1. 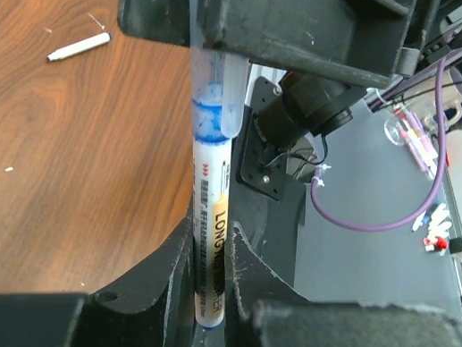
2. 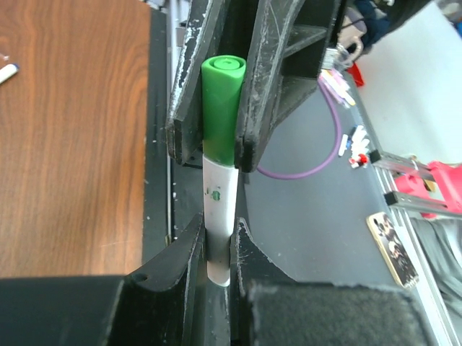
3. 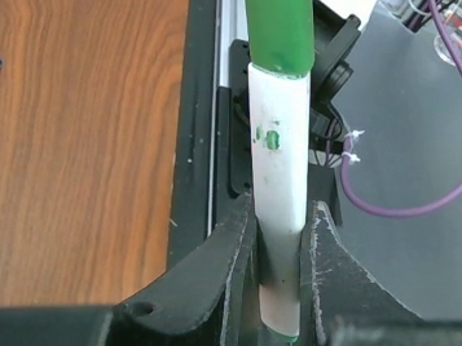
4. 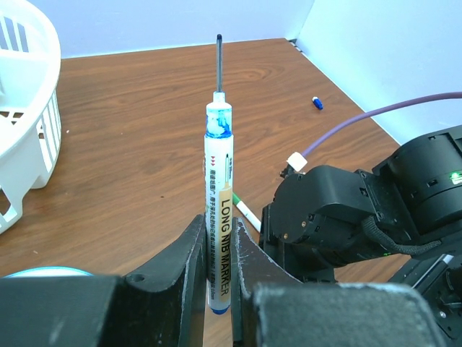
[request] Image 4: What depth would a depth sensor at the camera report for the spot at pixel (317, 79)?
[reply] I'd say 0.820 metres.
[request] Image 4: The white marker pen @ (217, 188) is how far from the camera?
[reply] Close to 0.111 metres.
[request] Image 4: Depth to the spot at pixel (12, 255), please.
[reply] 0.354 metres from the camera.
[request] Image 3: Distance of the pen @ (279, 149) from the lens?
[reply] That's 0.104 metres.
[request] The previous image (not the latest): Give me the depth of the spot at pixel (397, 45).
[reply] Its depth is about 0.682 metres.
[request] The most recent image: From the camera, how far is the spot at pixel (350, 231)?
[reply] Depth: 0.222 metres.
